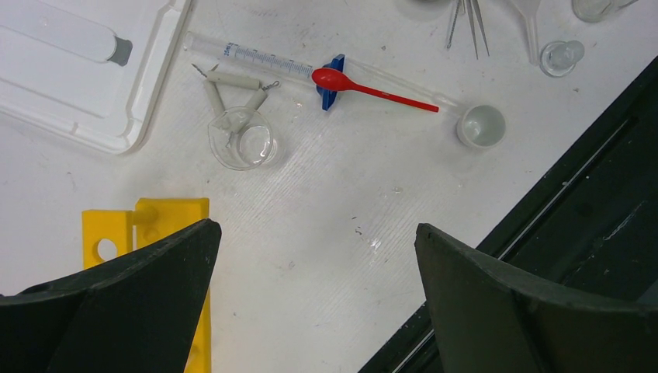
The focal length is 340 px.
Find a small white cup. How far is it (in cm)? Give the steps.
Location: (481, 126)
Edges: (481, 105), (481, 148)
Apparent size = 148 - 105 = 43 px
True size ≈ 4.5 cm
Distance = focal length * true size / apparent size = 340 * 4.5 / 43 = 35.6 cm
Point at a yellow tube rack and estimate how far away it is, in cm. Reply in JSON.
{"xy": [147, 233], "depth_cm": 36.3}
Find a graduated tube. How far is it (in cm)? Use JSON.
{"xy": [264, 58], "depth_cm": 35.3}
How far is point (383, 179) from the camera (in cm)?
36.9
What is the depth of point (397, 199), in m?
0.370
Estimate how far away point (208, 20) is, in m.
0.364
